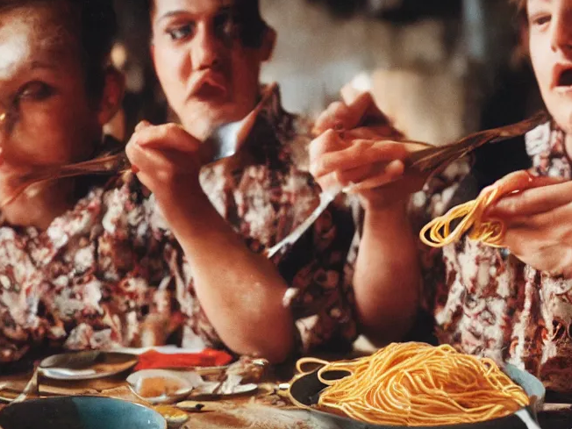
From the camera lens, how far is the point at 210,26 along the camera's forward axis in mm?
2282

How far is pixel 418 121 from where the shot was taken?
2.23m

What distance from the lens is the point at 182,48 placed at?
2304mm

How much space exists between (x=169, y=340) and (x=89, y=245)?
1.14 ft

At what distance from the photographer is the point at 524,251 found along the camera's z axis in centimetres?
216

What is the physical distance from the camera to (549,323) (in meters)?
2.18

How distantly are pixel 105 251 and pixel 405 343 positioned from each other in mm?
848

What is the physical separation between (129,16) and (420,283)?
1047 millimetres

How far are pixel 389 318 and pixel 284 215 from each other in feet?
1.24

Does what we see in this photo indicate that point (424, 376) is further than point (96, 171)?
No

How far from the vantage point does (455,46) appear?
87.0 inches

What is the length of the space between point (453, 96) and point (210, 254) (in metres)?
0.74

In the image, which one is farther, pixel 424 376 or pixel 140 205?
pixel 140 205

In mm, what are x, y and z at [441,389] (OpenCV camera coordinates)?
(343, 388, 1977)

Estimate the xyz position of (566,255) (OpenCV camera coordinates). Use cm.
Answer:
(66, 10, 214)

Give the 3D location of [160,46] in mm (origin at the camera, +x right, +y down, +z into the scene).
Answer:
(-336, -450, 2328)

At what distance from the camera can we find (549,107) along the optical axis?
7.17ft

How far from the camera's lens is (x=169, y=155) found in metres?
2.32

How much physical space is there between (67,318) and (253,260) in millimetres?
574

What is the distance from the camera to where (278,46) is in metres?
2.28
